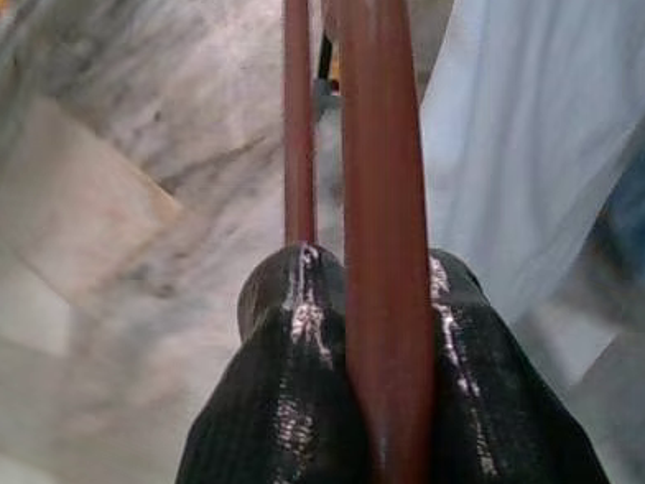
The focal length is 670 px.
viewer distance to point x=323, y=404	6.0 centimeters
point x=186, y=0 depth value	114.1 centimeters
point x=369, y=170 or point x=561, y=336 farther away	point x=561, y=336
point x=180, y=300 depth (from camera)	86.1 centimeters
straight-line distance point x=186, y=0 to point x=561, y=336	81.0 centimeters
